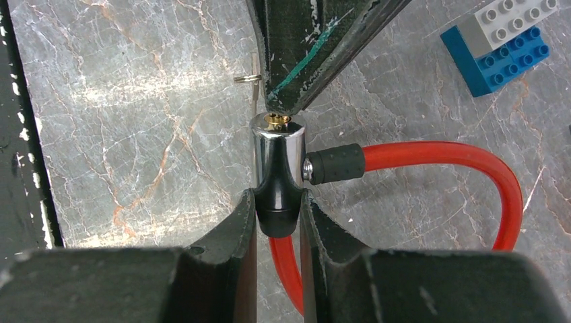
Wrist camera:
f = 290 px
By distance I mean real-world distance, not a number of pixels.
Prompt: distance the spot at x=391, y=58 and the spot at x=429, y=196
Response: ~12.3 centimetres

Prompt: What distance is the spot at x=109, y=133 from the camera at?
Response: ~21.5 centimetres

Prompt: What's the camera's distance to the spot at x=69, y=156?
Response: ~21.1 centimetres

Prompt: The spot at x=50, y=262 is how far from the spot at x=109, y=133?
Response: ~21.2 centimetres

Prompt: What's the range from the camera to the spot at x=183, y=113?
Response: ~22.3 centimetres

